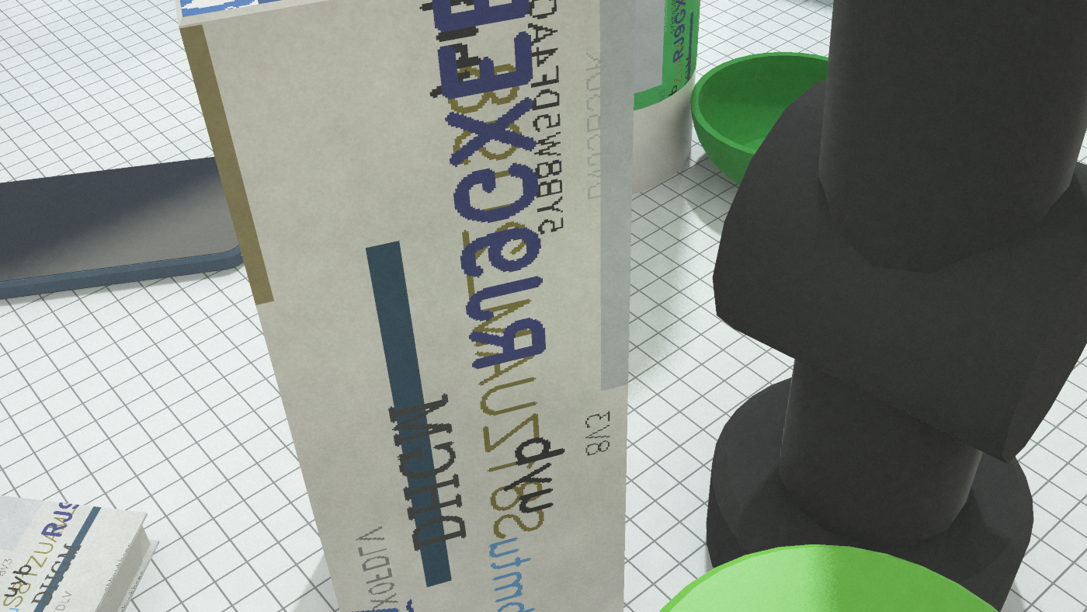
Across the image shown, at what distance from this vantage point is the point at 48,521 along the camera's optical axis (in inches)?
13.09

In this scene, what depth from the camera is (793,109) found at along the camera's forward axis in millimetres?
252

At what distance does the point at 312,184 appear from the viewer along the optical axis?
179 millimetres

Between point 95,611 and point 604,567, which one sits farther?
point 95,611

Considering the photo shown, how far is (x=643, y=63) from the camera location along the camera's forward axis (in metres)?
0.426

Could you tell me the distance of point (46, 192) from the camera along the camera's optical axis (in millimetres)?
467

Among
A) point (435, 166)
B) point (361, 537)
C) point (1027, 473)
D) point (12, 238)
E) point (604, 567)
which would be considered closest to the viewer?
point (435, 166)

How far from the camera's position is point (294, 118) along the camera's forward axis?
0.171 m

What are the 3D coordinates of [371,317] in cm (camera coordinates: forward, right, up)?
(20.1, -3.0, -0.2)

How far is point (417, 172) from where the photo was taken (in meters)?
0.184

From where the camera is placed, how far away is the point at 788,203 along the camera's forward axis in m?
0.244

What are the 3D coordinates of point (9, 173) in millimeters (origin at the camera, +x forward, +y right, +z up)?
(493, -232, 57)

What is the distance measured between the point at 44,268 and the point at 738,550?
11.21 inches

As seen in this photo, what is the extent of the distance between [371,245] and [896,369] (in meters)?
0.116

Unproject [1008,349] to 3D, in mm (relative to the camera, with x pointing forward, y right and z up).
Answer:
(220, 90, -9)

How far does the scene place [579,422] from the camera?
236 millimetres

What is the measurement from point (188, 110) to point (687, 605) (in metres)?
0.415

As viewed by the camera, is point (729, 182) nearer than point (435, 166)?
No

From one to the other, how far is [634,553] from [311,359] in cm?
16.1

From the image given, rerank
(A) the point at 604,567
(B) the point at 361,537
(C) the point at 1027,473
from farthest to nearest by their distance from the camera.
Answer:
1. (C) the point at 1027,473
2. (A) the point at 604,567
3. (B) the point at 361,537

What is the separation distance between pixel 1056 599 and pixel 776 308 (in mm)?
139

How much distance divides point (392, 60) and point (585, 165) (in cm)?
4.0

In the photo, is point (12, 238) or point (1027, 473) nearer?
point (1027, 473)
